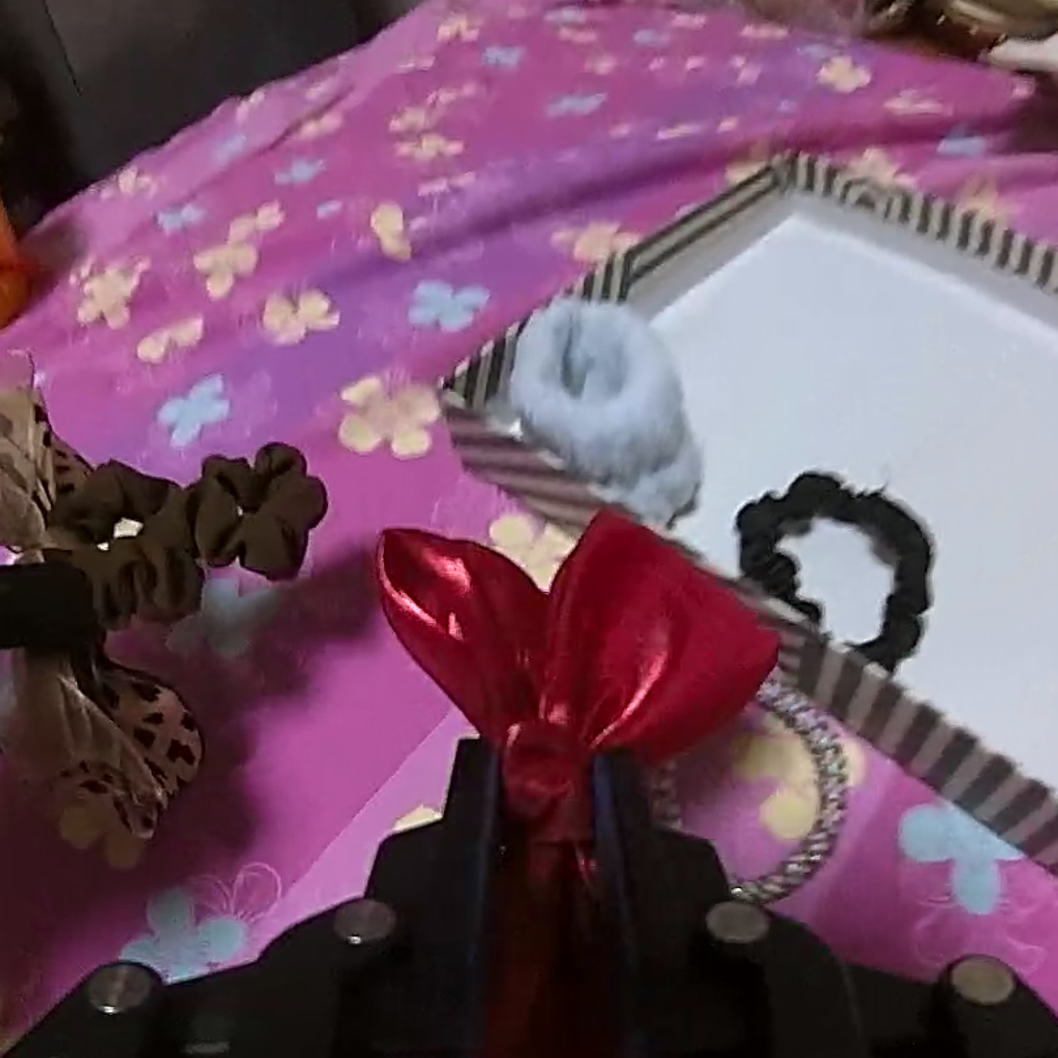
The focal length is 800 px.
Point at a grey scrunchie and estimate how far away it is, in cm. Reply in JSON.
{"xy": [594, 389], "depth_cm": 24.1}
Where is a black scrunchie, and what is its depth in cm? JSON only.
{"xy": [768, 520], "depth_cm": 23.4}
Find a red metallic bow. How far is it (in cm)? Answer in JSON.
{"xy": [638, 656], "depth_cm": 12.9}
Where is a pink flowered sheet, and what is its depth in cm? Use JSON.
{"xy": [319, 248], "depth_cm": 39.6}
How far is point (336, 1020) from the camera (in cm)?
6.0
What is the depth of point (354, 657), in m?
0.248
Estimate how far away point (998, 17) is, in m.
0.566
